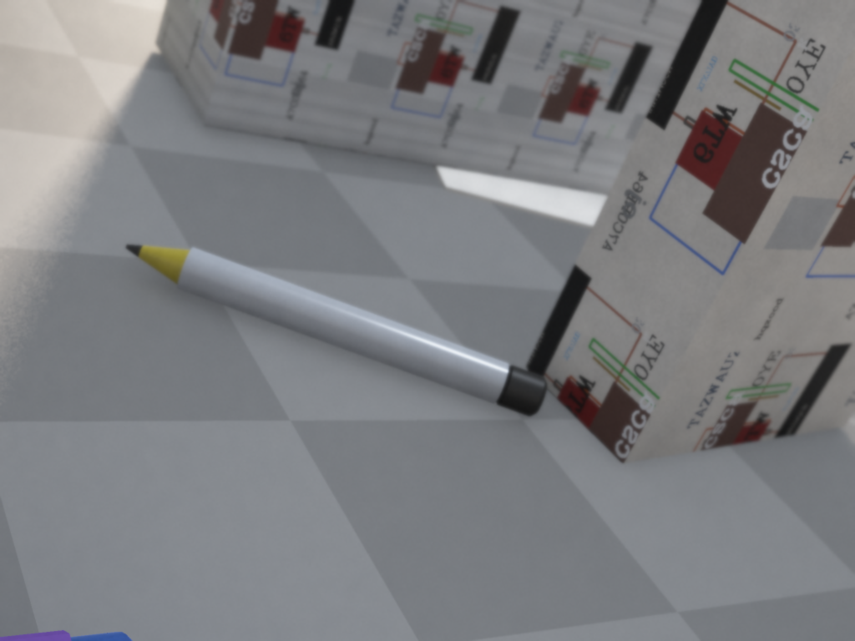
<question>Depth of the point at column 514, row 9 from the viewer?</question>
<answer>Approximately 345mm.</answer>
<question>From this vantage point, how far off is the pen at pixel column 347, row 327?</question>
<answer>Depth: 245mm.</answer>
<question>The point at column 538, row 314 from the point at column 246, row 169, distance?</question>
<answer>roughly 88mm</answer>
